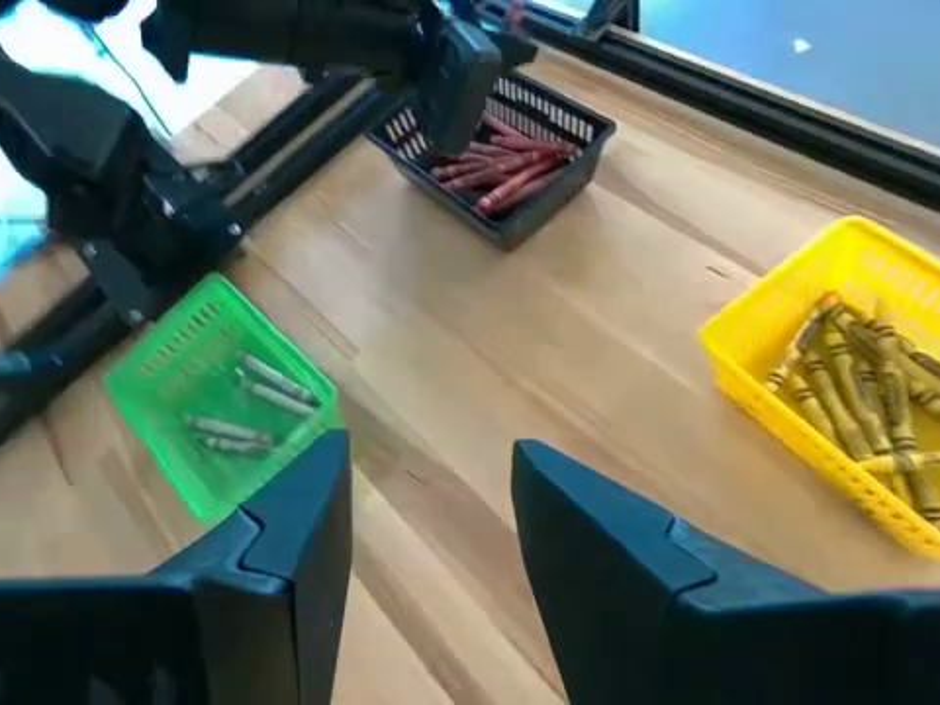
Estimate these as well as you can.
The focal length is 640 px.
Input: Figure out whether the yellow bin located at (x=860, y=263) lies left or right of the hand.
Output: Pretty sure it's right.
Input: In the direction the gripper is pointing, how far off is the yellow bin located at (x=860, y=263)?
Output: About 24.7 centimeters, forward only.
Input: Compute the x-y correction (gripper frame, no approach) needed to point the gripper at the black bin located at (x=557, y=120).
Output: You'd move 11.1 centimeters to the right and 5.3 centimeters up.
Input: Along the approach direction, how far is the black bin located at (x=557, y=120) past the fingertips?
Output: Roughly 39.6 centimeters ahead of the tips.
